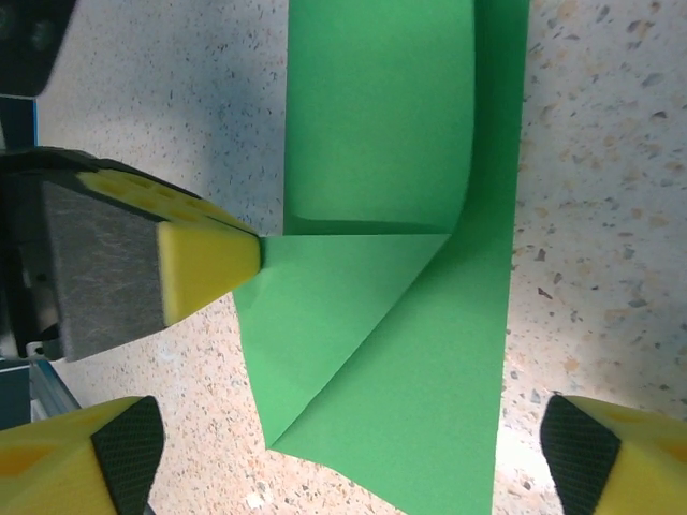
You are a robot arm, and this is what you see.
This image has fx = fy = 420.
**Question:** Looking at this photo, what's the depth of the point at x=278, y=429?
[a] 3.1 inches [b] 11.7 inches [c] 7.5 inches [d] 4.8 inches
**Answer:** c

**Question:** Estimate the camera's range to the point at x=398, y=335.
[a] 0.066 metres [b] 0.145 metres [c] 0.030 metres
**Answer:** b

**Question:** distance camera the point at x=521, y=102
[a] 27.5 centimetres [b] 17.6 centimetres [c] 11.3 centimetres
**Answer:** c

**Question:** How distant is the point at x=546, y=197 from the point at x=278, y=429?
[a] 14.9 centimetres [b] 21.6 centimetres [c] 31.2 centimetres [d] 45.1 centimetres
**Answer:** a

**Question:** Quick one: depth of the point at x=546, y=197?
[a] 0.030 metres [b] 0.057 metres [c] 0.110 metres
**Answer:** c

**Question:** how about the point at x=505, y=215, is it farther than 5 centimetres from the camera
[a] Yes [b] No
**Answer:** a

